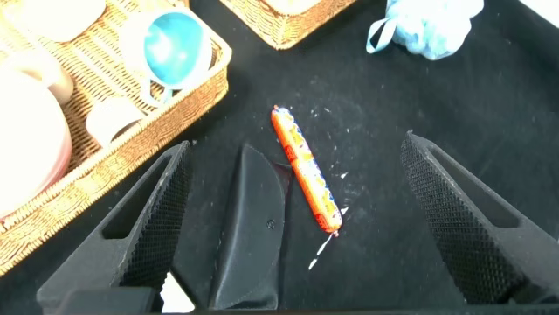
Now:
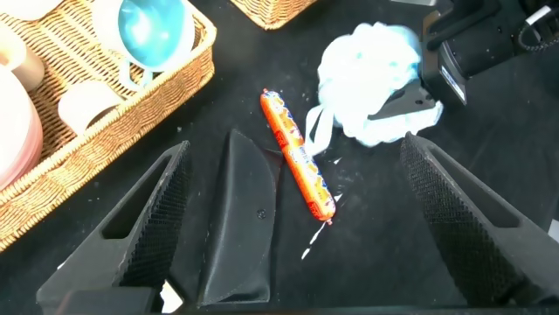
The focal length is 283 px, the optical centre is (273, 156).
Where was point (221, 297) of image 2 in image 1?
[231, 303]
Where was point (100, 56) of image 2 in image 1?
[123, 74]
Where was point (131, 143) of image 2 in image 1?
[149, 155]
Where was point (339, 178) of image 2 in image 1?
[346, 191]
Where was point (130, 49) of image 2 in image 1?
[152, 68]
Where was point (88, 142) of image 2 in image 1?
[113, 153]
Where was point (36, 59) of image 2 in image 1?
[66, 76]
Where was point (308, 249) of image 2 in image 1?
[315, 260]
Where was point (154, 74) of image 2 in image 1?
[173, 92]
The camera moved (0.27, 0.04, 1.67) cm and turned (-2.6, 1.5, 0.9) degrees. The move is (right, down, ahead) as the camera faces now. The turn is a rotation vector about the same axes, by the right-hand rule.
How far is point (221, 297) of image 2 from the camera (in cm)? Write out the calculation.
Match in image 1: (231, 303)
Lens distortion: small
Corrected for the turn = (231, 303) rotated by (2.6, -1.5, -0.9) degrees = (227, 288)
Disparity in y = 288 - 297 = -9 px, too small to triangulate
Estimated depth ≈ 24.8 cm
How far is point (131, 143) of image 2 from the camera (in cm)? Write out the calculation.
Match in image 1: (149, 155)
Lens distortion: small
Corrected for the turn = (149, 155) rotated by (2.6, -1.5, -0.9) degrees = (140, 144)
Disparity in x = 140 - 131 = 9 px, too small to triangulate
Estimated depth ≈ 30.7 cm
